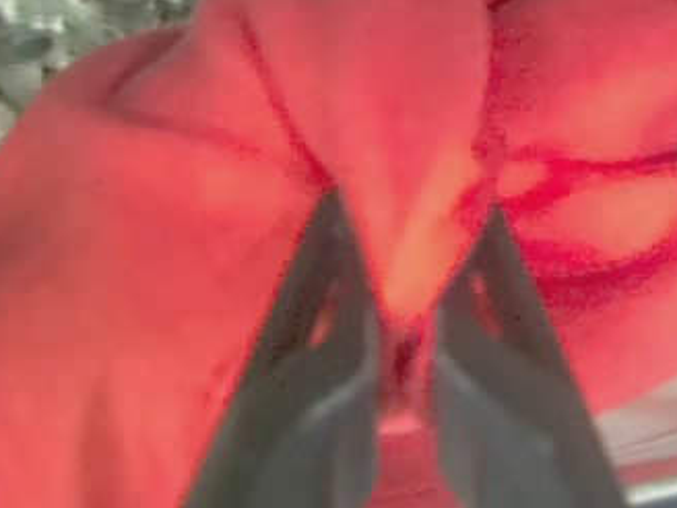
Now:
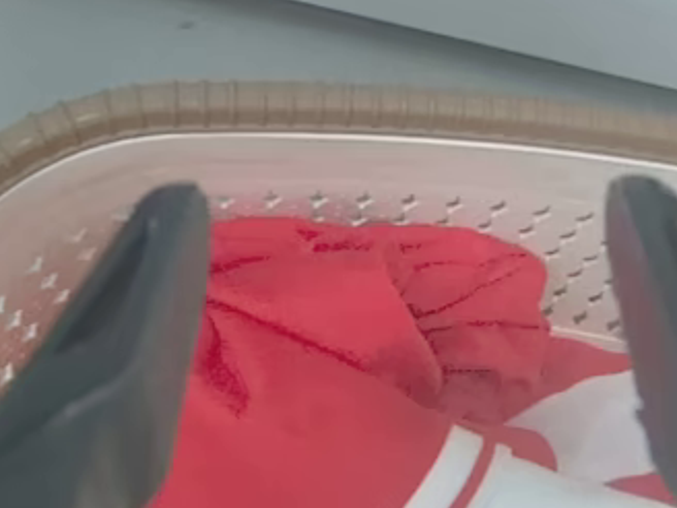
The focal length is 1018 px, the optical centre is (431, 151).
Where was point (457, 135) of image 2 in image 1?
out of view
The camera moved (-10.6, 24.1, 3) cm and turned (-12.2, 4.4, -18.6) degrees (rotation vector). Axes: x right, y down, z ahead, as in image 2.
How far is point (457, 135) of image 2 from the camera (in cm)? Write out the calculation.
Same point in image 1: out of view, so can't triangulate
Depth ≈ 24.9 cm
